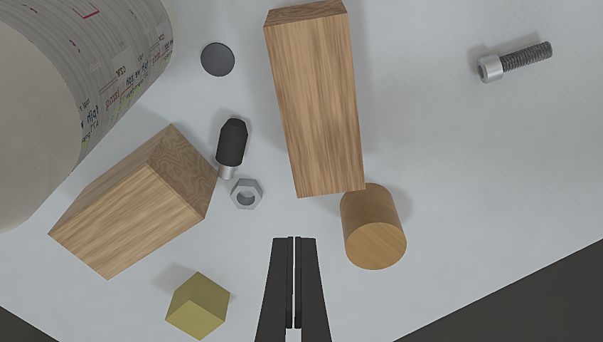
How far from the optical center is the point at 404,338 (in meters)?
1.359

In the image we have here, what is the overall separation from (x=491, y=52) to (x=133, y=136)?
0.755 feet

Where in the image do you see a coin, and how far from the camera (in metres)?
[217,59], 0.253 metres

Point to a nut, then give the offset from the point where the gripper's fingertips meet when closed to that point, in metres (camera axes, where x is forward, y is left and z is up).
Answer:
[246,201], offset (0.147, 0.036, 0.005)

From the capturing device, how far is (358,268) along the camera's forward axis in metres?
0.340

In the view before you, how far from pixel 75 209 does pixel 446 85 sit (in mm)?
239

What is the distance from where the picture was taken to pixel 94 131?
0.150m

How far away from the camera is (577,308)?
4.239ft

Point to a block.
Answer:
(316, 95)

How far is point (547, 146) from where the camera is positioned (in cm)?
28.5

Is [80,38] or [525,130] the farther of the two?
[525,130]

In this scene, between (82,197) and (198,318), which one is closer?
(82,197)

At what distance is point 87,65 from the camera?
144 millimetres

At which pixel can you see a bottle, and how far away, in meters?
[70,85], 0.132 meters

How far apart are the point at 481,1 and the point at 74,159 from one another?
0.221 m

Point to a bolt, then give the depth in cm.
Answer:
[510, 60], 24.4 cm

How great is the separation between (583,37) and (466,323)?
1.257 m

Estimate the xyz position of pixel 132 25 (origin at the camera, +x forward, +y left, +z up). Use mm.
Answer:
(185, 73, 63)

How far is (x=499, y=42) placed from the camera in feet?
0.821

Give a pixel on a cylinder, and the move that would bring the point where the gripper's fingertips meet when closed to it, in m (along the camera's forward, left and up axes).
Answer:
(372, 228), offset (0.108, -0.046, -0.008)

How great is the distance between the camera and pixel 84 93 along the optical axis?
139 mm

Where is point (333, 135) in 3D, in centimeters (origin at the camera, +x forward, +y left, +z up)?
(22.9, -1.7, 1.9)

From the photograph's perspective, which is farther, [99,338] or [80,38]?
[99,338]
